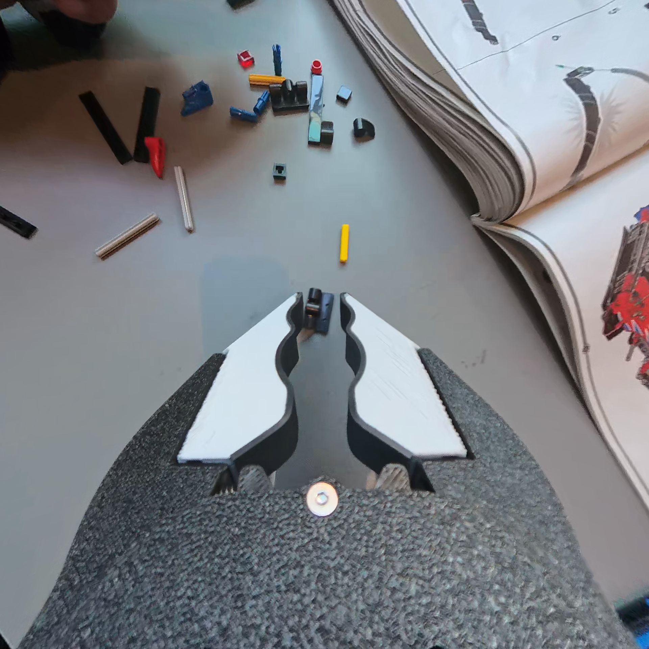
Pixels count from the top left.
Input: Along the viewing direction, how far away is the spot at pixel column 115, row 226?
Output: I'd say 159 mm.
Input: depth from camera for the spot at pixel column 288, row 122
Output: Maybe 177 mm.
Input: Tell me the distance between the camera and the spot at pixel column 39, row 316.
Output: About 149 mm.
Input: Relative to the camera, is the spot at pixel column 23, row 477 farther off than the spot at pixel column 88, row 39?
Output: Nope.
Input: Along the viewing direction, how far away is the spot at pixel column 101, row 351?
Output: It's roughly 150 mm from the lens.
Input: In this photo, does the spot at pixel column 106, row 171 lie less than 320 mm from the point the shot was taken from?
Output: Yep.
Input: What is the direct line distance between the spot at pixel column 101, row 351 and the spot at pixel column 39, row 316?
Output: Best guess: 39 mm.
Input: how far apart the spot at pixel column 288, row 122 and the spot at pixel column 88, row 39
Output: I get 131 mm.
